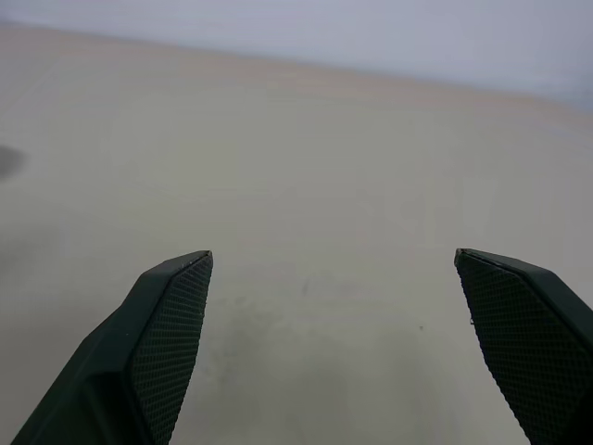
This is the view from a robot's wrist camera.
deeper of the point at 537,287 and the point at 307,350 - the point at 307,350
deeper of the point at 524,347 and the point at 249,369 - the point at 249,369
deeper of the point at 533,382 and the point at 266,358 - the point at 266,358
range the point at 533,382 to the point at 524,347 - 7 mm
